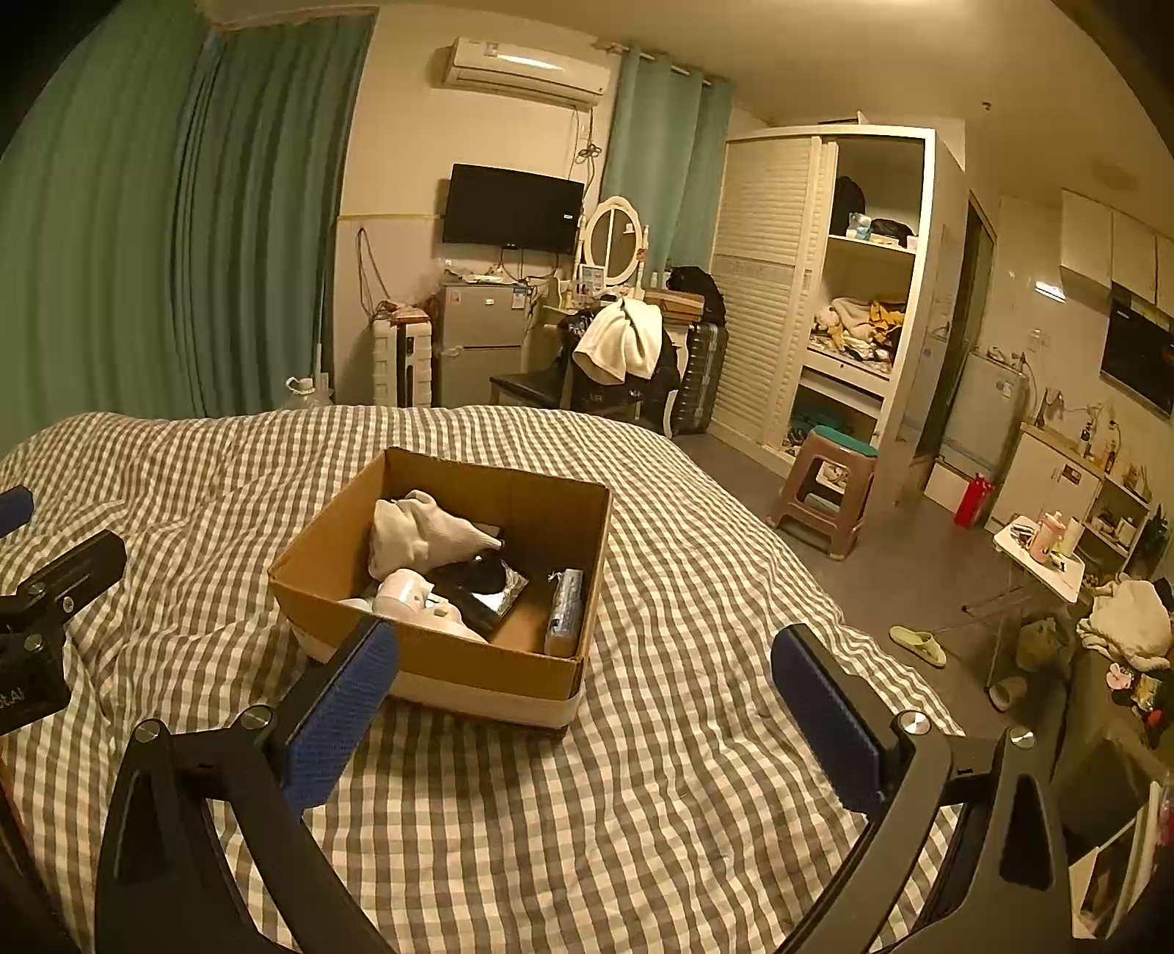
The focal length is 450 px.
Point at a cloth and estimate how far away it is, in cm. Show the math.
Position in the image: (621, 343)
Opposite edges: (587, 331), (659, 356)
Size in the image = √((659 − 587)² + (356 − 331)²) = 76 px
Physical size ≈ 24.5 cm
Distance = focal length × physical size / size in the image = 450 × 24.5 / 76 = 145.1 cm
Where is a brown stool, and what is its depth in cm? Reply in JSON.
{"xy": [825, 442], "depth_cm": 168.8}
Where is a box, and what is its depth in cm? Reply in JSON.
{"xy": [552, 521], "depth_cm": 40.9}
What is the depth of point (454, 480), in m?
0.40
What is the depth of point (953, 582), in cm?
163.6
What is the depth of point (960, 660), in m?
1.17
